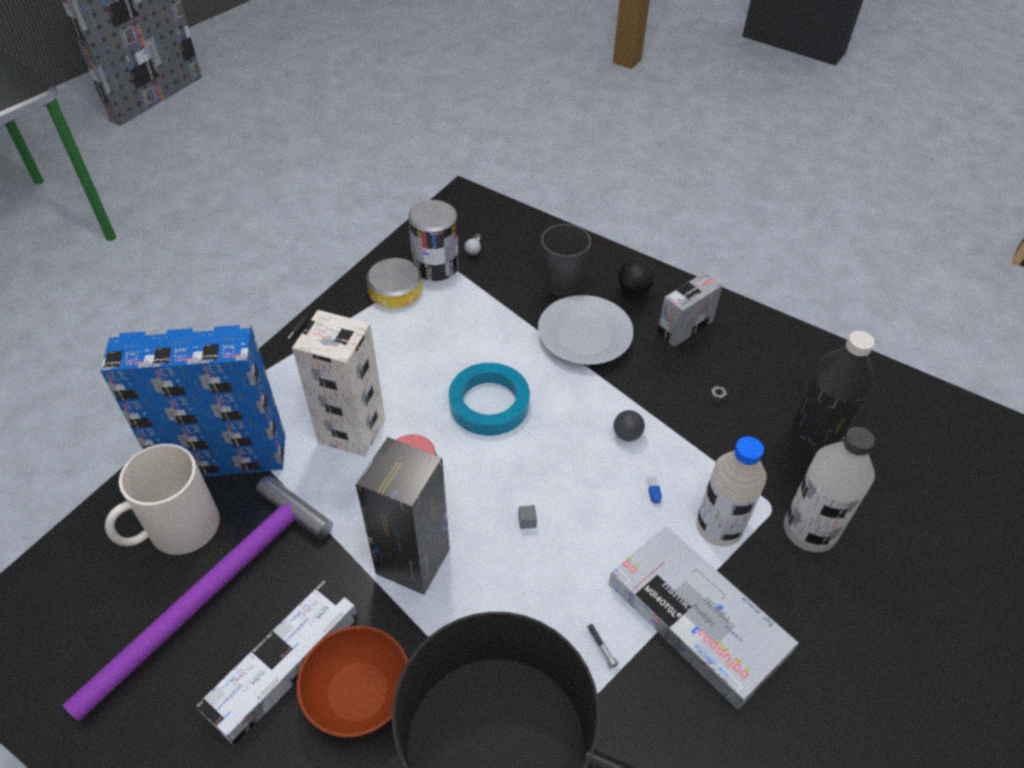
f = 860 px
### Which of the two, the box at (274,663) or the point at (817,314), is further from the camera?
The point at (817,314).

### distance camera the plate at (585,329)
130.4 centimeters.

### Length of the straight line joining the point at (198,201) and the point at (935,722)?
227.2 centimeters.

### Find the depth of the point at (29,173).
251.5 centimeters.

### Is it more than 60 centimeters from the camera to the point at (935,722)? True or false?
True.

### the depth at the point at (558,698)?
94.3 centimeters.

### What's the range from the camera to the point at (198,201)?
250.3 centimeters.

